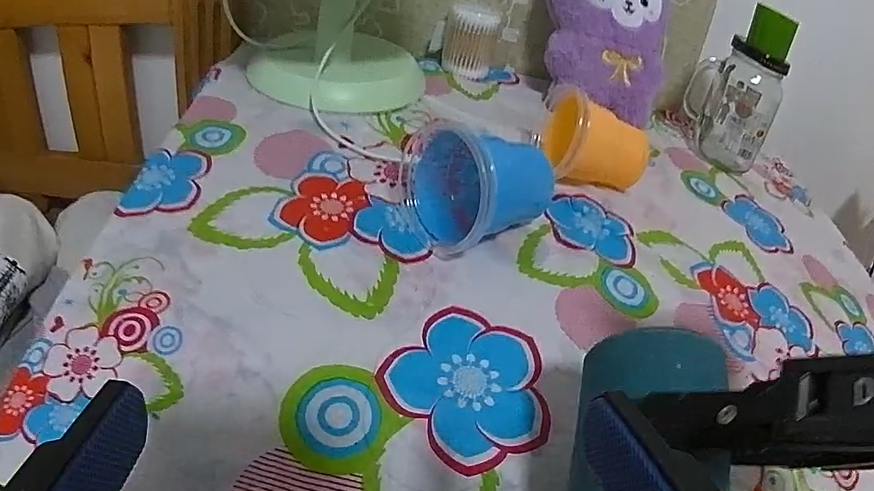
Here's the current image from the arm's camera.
Operator: Hauling the blue cup at pixel [453, 200] over to the orange cup at pixel [586, 143], which side of the blue cup at pixel [453, 200] is the trailing side, left or right?
A) left
B) right
Robot: A)
Operator: If this photo were mirrored by mistake, on which side of the orange cup at pixel [586, 143] would the blue cup at pixel [453, 200] appear, right or left?
A) left
B) right
Robot: B)
